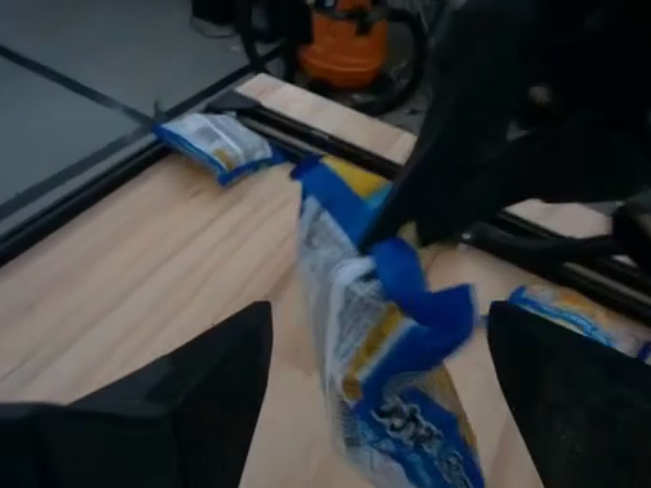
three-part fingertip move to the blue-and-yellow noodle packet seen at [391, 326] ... Right by 0.003 meters; down by 0.010 meters; forward by 0.016 meters
